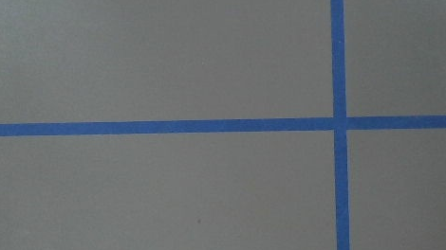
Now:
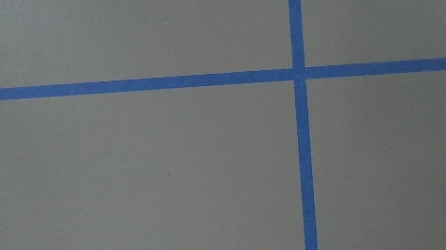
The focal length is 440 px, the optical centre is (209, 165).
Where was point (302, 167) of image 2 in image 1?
[338, 221]
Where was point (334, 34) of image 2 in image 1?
[378, 83]
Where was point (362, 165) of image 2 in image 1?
[401, 222]
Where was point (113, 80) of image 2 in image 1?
[145, 120]
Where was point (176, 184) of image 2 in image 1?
[207, 232]
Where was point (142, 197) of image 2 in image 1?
[170, 244]
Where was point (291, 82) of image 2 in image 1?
[331, 132]
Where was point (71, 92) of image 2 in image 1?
[100, 131]
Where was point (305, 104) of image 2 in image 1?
[344, 155]
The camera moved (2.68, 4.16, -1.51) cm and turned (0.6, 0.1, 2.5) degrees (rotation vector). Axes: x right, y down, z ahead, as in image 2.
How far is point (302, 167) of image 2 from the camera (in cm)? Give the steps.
Match in image 1: (338, 221)
Lens distortion: small
With the camera's turn undone = (338, 221) rotated by (-0.6, -0.1, -2.5) degrees = (340, 220)
Disparity in y = 220 − 167 = 53 px
Pixels from centre = 220 − 165 = 55 px
Depth = (focal length × move down − pixels from centre × move ahead) / disparity = (440 × 4.16 − 55 × (-1.51)) / 53 = (1830.4 − (-83.05)) / 53 = 1913.45 / 53 = 36.1 cm
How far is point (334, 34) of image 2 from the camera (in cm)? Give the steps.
Match in image 1: (378, 83)
Lens distortion: small
With the camera's turn undone = (378, 83) rotated by (-0.6, -0.1, -2.5) degrees = (373, 81)
Disparity in y = 81 − 34 = 47 px
Pixels from centre = 81 − 165 = -84 px
Depth = (focal length × move down − pixels from centre × move ahead) / disparity = (440 × 4.16 − (-84) × (-1.51)) / 47 = (1830.4 − 126.84) / 47 = 1703.56 / 47 = 36.2 cm
